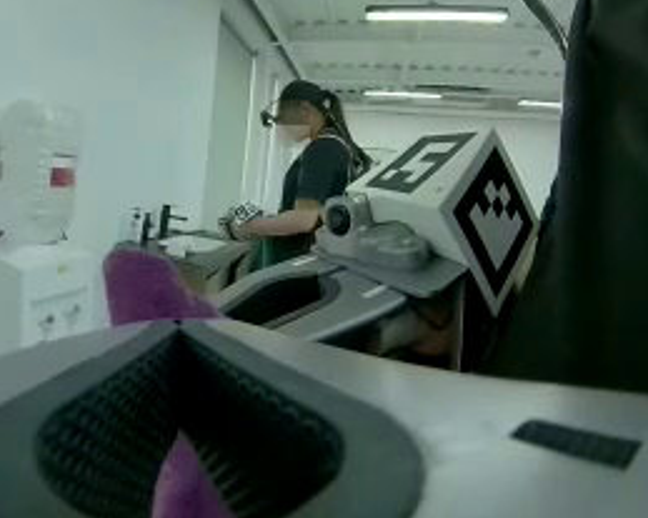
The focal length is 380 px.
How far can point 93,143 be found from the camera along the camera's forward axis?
1333mm

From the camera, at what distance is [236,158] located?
11.654ft

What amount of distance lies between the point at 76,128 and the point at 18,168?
0.744 ft

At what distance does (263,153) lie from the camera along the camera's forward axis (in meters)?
4.21

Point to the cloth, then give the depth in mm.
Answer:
(153,281), 143 mm

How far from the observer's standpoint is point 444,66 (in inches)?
175.63

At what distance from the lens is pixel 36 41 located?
874 mm

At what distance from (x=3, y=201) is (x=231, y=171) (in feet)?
8.87

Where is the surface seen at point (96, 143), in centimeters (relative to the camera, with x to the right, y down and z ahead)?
(-95.4, -46.0, 135.2)

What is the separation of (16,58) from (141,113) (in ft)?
2.78

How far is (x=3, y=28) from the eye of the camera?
0.73 meters

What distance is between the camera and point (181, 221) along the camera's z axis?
6.874 ft

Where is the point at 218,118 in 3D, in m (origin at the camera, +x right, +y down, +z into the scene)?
(-0.842, -1.162, 2.943)

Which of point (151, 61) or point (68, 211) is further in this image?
point (151, 61)

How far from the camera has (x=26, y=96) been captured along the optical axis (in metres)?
0.91

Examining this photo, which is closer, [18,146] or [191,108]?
[18,146]

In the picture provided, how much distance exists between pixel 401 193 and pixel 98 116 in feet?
5.22

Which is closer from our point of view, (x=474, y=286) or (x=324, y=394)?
(x=324, y=394)
